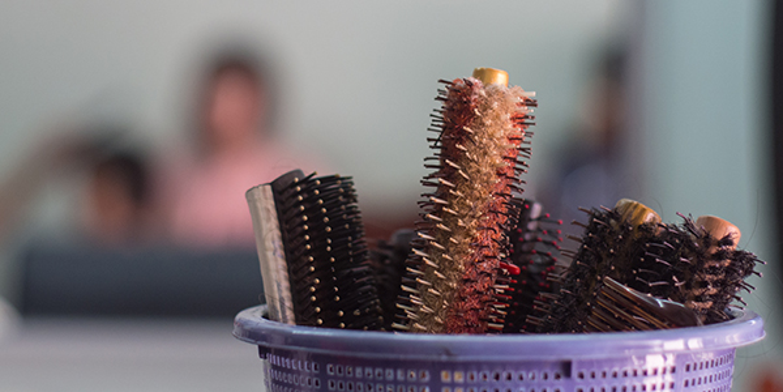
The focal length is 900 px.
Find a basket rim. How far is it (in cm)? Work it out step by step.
Position in the image: (496, 345)
Edges: (234, 333), (762, 337)
Apparent size = sqrt((762 - 234)**2 + (337 - 333)**2) = 528 px
True size ~ 19.9 cm
Depth = focal length * true size / apparent size = 900 * 19.9 / 528 = 33.9 cm
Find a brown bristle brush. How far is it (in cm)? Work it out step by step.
Position in the image: (467, 204)
Edges: (441, 332), (493, 71)
Apparent size = sqrt((493 - 441)**2 + (332 - 71)**2) = 266 px
True size ~ 12.4 cm
Depth = focal length * true size / apparent size = 900 * 12.4 / 266 = 42.0 cm
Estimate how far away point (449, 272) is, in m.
0.420
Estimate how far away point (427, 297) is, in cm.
42.0
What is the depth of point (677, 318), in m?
0.368
